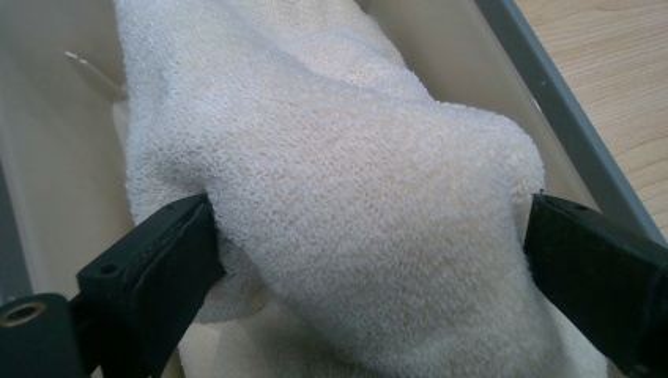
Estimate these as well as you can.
Is the surface at (432, 129) located more distant from the camera compared to the surface at (90, 100)?
no
Guess how far the towel @ (355, 205) is from the lens.
7.1 cm
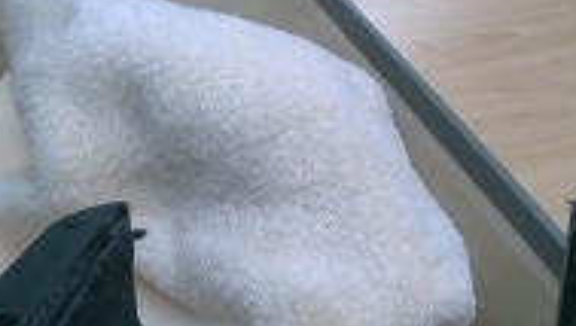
Is the surface at (403, 284) located more distant from the camera compared to the surface at (476, 324)?
no
Guess how far the towel @ (245, 193) is from the lens.
18.0 cm
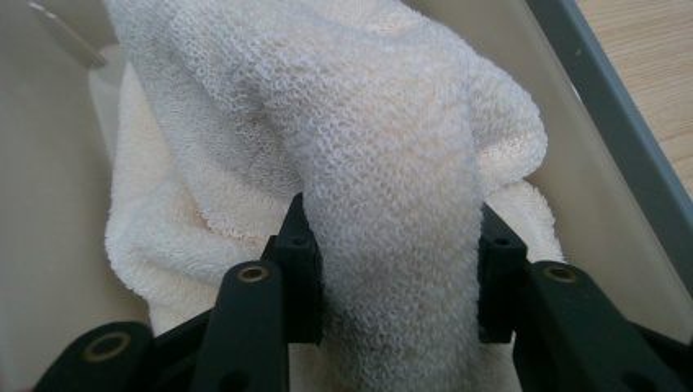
Is the surface at (652, 316) located more distant from the camera compared to the towel @ (393, 245)?
yes
Guess how far the surface at (548, 141) is from the lens.
12.0 cm
